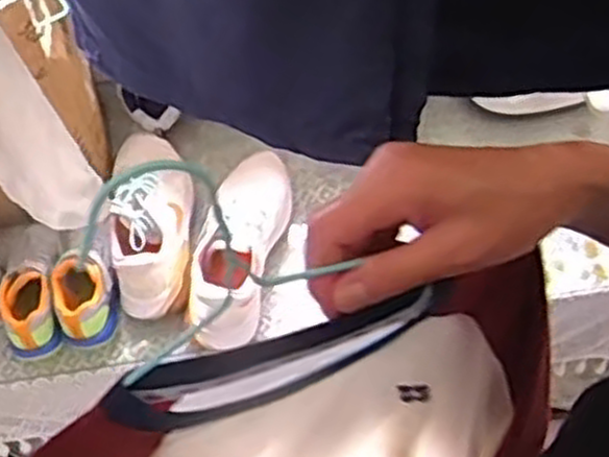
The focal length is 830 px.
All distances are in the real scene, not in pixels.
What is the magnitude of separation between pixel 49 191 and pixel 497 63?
1.103 feet

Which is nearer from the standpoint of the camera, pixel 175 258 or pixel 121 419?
pixel 121 419

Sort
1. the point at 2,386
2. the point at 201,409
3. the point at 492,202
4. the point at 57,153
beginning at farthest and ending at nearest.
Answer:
the point at 2,386 → the point at 57,153 → the point at 201,409 → the point at 492,202

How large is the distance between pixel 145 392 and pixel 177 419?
0.026 m

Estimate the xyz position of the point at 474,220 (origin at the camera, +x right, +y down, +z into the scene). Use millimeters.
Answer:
(75, -3, 373)

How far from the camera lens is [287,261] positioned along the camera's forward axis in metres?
1.239

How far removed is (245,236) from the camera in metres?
1.090

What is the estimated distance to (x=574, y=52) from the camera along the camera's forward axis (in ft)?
2.046

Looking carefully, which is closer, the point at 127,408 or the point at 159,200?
the point at 127,408

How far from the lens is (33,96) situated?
0.457m

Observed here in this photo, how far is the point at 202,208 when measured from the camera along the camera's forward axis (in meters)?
1.236

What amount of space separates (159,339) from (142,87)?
566 mm

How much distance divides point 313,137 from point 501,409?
22.0 centimetres

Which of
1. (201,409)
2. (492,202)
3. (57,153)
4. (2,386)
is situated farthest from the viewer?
(2,386)

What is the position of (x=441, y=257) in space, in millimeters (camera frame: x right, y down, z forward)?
(61, 13, 376)

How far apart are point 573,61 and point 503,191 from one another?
29.6 centimetres

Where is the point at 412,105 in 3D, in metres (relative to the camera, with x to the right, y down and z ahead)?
(0.070, -0.080, 0.547)

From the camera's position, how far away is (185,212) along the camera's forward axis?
3.868 ft

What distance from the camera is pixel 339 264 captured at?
0.378 m

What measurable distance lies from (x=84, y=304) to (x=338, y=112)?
631 mm

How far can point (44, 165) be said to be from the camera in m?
0.487

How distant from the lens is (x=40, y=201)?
0.512m

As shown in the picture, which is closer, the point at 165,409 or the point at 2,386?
the point at 165,409
